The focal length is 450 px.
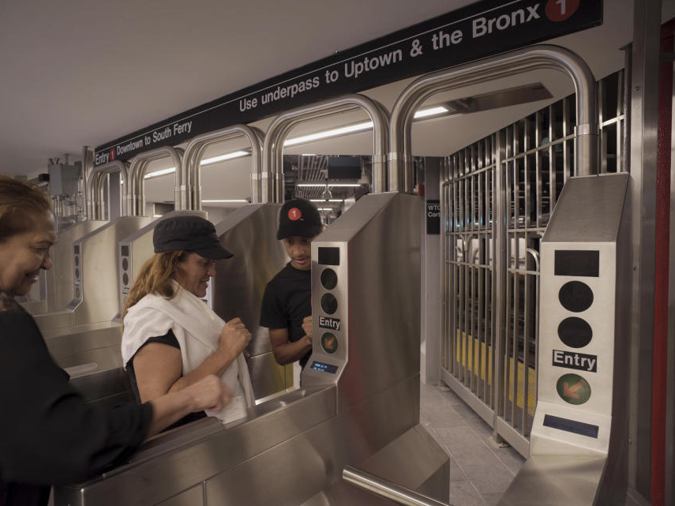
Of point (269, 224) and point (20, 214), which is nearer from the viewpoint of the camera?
point (20, 214)

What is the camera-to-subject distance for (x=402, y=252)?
1671 mm

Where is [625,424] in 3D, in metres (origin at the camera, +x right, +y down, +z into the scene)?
(0.87, 0.52, 1.37)

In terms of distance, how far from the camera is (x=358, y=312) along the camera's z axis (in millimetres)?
1489

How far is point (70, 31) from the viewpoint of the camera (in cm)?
203

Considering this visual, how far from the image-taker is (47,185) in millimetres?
5598

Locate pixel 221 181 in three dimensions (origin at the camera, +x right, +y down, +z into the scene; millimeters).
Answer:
(-1672, -1023, 6436)

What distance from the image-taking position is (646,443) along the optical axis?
1.76m

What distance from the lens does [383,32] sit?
6.96 feet

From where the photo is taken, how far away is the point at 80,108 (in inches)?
125

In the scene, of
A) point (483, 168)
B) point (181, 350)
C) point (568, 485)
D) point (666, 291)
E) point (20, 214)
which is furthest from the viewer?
point (483, 168)

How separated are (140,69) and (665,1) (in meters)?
2.46

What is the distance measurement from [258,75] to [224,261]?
123cm

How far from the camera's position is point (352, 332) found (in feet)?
4.82

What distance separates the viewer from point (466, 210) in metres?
4.30

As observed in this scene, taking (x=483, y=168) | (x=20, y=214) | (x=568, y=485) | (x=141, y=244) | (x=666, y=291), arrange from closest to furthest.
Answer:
(x=20, y=214), (x=568, y=485), (x=666, y=291), (x=141, y=244), (x=483, y=168)

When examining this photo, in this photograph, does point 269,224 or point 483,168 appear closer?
point 269,224

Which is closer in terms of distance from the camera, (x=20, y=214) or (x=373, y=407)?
(x=20, y=214)

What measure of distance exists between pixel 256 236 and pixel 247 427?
1.18 m

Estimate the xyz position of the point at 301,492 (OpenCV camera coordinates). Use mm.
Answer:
(-102, 686, 1286)

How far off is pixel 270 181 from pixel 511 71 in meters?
1.15

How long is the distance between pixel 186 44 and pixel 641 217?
6.82 feet

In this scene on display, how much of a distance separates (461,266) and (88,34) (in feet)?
11.6
